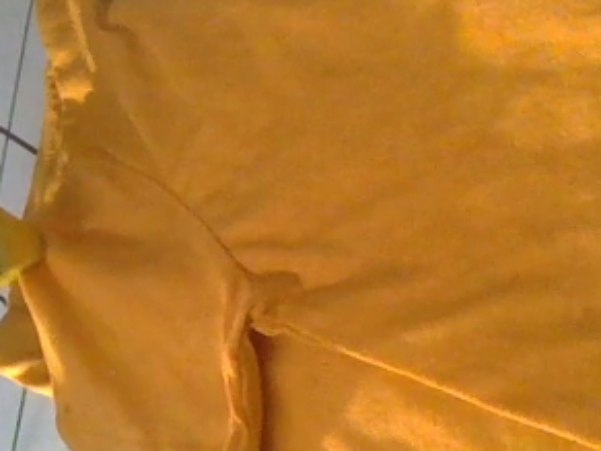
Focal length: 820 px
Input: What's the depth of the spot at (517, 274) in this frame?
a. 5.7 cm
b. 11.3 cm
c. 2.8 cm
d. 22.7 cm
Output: d.
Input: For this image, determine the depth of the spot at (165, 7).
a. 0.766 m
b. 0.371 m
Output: b.
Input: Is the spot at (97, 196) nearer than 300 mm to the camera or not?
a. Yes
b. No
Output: b.
